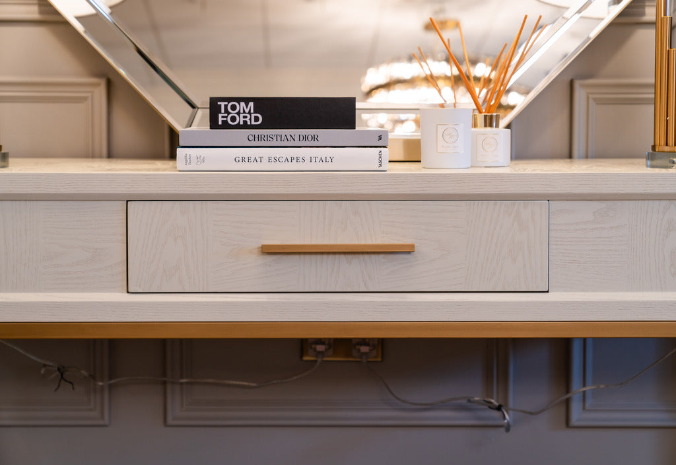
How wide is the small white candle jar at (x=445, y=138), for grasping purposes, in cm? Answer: 7.3 cm
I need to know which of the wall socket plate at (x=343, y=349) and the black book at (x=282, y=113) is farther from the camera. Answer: the wall socket plate
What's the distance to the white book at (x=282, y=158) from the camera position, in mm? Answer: 1324 mm
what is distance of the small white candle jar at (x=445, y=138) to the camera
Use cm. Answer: 139.6 cm
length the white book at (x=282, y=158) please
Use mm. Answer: 292 mm
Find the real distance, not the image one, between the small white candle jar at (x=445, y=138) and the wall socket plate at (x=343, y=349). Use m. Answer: 0.529 m
